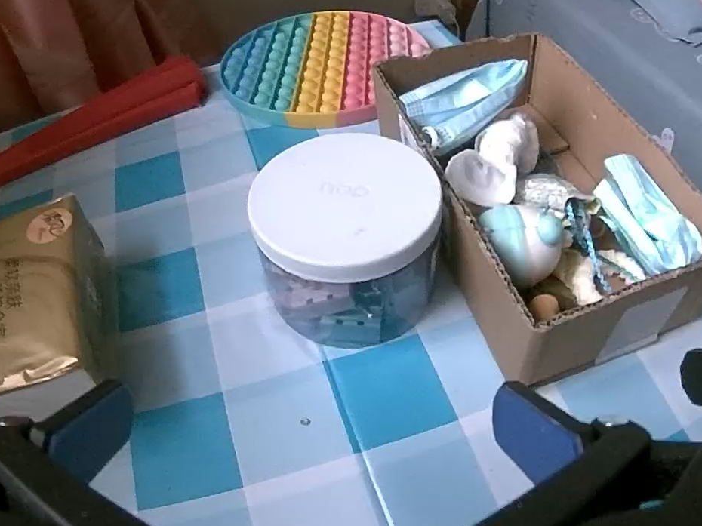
Q: To push the gold tissue pack aside, should the gripper travel along the left or right part of the frame?
A: Left
Q: If the picture were gradually cropped from its right side, which of the white-lidded jar or the gold tissue pack would survive longer?
A: The gold tissue pack
Q: If the camera fired its flash, would the red folded fan catch less of that light than the gold tissue pack?
A: Yes
Q: Shifting my gaze from the red folded fan to the white-lidded jar in this shot, do my eyes move right or left?
A: Right
Q: Using screen coordinates where y increases downward, is the dy needed to move a cursor from the red folded fan to the white-lidded jar positive or negative?
A: Positive
Q: If I flick the red folded fan sideways toward whichever left-or-right border of the image is farthest, does it go right or left?
A: Right
